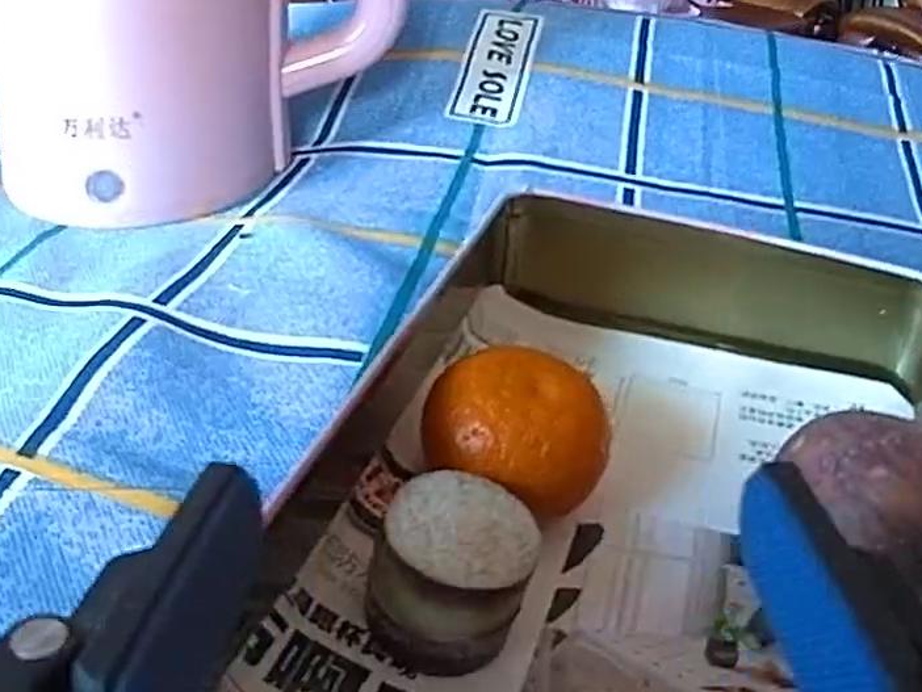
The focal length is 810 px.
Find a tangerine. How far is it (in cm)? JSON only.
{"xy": [508, 414], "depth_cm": 17.9}
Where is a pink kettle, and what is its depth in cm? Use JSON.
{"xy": [151, 70], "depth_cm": 28.8}
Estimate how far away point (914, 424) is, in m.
0.166
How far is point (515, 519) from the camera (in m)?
0.158
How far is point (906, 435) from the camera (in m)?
0.160
